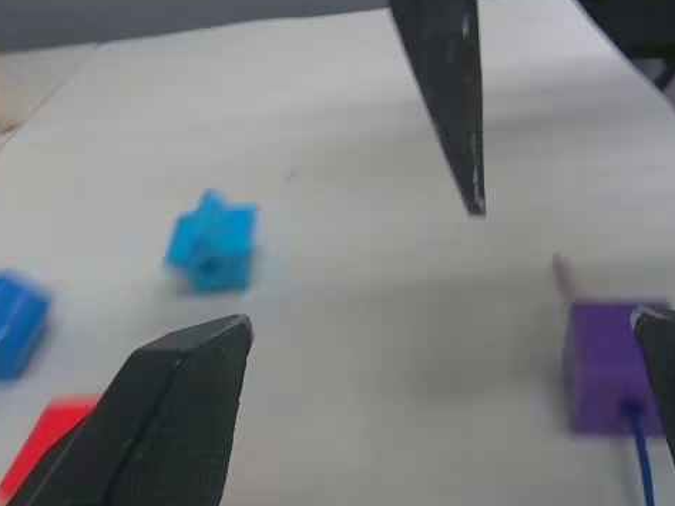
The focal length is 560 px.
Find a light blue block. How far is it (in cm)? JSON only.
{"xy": [211, 250], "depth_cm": 21.0}
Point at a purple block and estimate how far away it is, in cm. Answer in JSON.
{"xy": [600, 372], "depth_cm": 14.9}
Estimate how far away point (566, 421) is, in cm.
16.4
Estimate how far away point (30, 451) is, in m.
0.135
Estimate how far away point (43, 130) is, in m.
0.375
